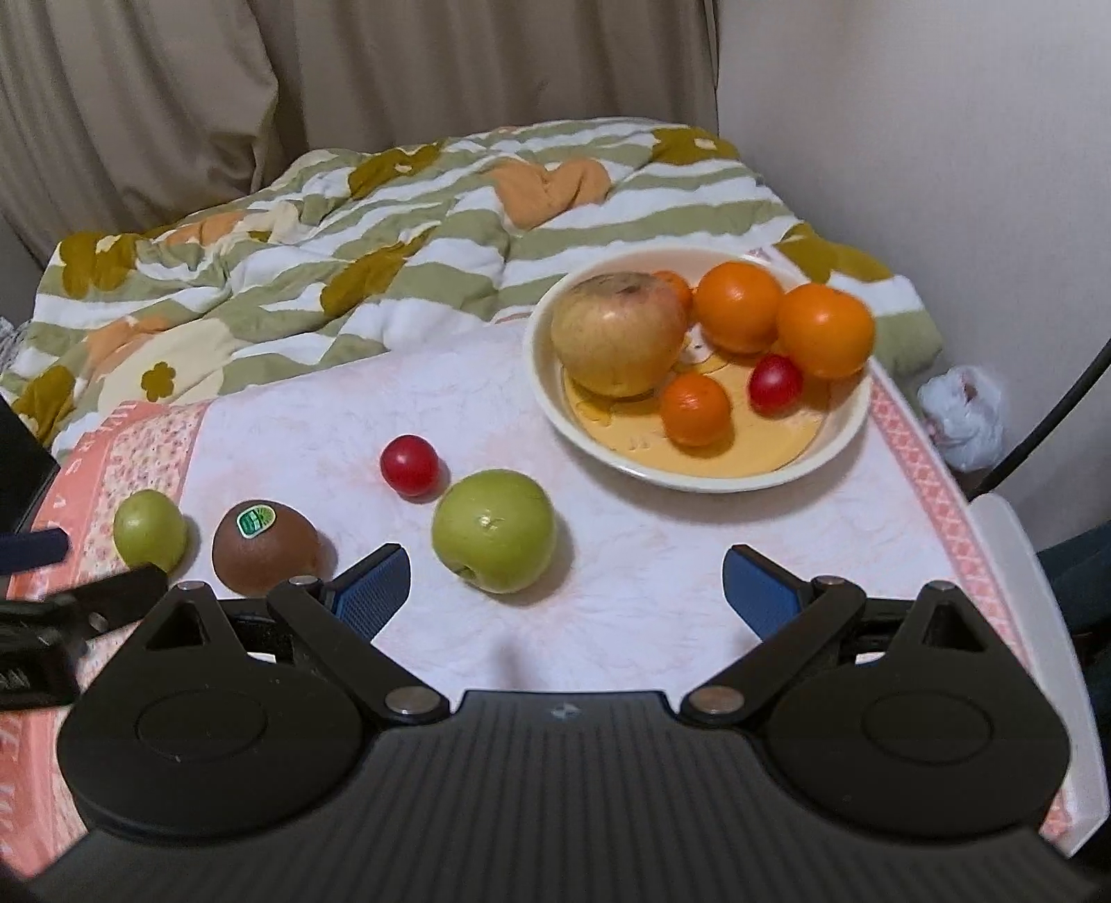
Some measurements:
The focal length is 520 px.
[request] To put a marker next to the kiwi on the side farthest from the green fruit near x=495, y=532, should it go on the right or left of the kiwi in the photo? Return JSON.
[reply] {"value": "left"}
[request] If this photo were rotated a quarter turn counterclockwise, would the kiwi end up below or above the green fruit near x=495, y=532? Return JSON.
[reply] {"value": "below"}
